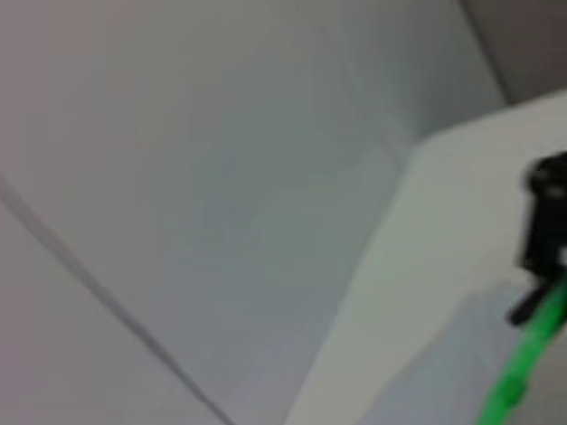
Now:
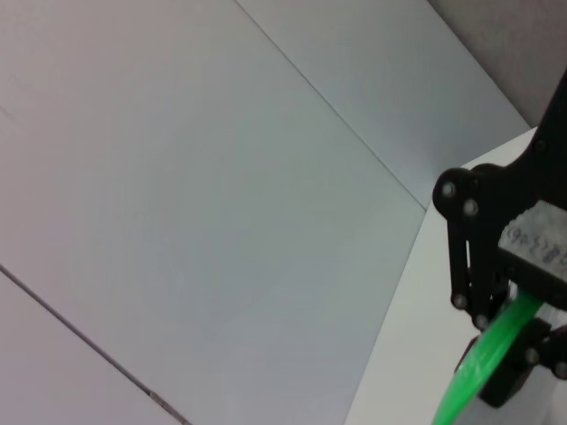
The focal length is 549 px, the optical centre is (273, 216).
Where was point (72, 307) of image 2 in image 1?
[74, 226]
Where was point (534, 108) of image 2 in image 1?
[513, 79]
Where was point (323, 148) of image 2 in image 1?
[322, 93]
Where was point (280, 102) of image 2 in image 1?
[288, 38]
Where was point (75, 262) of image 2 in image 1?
[79, 180]
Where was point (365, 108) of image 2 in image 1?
[366, 57]
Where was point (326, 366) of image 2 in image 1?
[301, 308]
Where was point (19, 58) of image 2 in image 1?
out of view
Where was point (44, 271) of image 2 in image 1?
[48, 185]
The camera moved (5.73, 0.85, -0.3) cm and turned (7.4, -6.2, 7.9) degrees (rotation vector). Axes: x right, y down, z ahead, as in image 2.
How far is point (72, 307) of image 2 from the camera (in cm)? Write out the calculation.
Same point in image 1: (74, 226)
Lens distortion: small
Corrected for the turn = (74, 226) rotated by (-7.4, 6.2, -7.9) degrees = (145, 319)
Parallax in x = 145 - 72 = 73 px
Pixels from centre = 145 - 273 = -128 px
Depth = (focal length * move right - pixels from centre * move ahead) / parallax = (549 * 5.73 - (-128) * (-0.3)) / 73 = (3145.77 - 38.4) / 73 = 3107.37 / 73 = 42.6 cm
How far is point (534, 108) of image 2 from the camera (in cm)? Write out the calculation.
Same point in image 1: (513, 79)
Lens distortion: small
Corrected for the turn = (513, 79) rotated by (-7.4, 6.2, -7.9) degrees = (562, 111)
Parallax in x = 562 - 534 = 28 px
Pixels from centre = 562 - 273 = 289 px
Depth = (focal length * move right - pixels from centre * move ahead) / parallax = (549 * 5.73 - 289 * (-0.3)) / 28 = (3145.77 - (-86.7)) / 28 = 3232.47 / 28 = 115.4 cm
